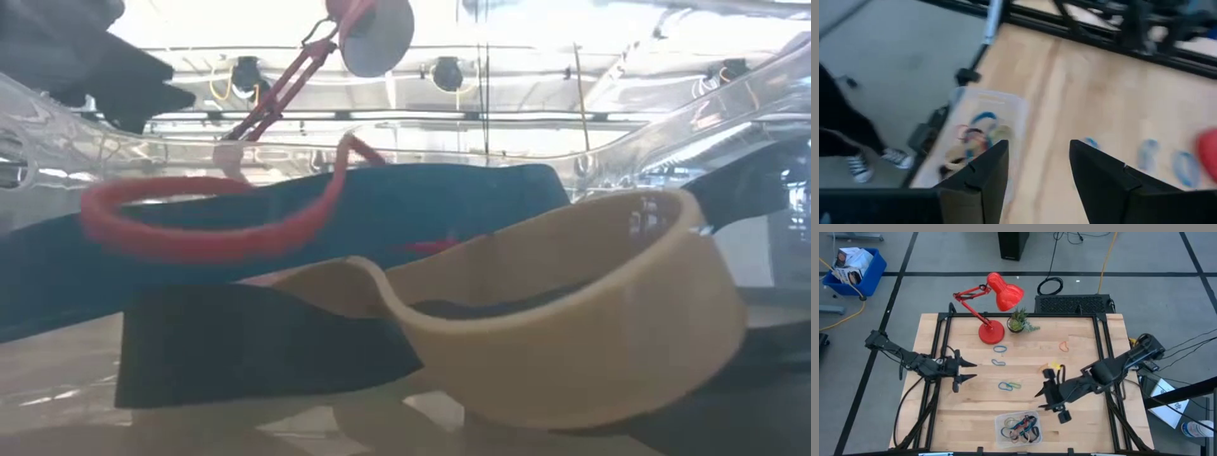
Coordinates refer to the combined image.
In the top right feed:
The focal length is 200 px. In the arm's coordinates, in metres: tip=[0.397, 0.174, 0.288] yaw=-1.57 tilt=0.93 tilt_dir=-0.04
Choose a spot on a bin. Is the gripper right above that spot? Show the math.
Bin: pixel (982, 134)
Going straight down, the gripper lands at: (1016, 211)
Offset right in the picture ≈ -0.073 m
Offset up in the picture ≈ 0.145 m
Picture right, in the arm's axes = (cos(yaw), sin(yaw)) = (cos(-1.57), sin(-1.57)) = (0.001, -1.000)
Picture up, in the arm's axes = (-sin(yaw), cos(yaw)) = (1.000, 0.001)
Move = offset right * picture right + offset up * picture up = -0.073 * (0.001, -1.000) + 0.145 * (1.000, 0.001) = (0.145, 0.073) m
Target = tip + move = (0.397, 0.174) + (0.145, 0.073) = (0.542, 0.247) m
Length of the move = sqrt(0.145^2 + 0.073^2) = 0.162 m
Lined up (within 0.02 m)? 0.162 >= 0.02, so no
